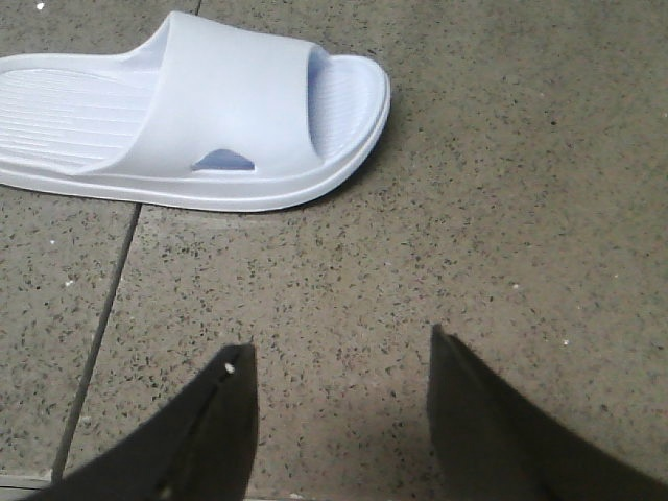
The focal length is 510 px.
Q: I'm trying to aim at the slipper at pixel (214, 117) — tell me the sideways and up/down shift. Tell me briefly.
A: It needs 6.1 cm left and 3.8 cm up.
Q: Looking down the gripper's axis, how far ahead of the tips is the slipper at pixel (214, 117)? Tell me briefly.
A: About 15.7 cm along the axis.
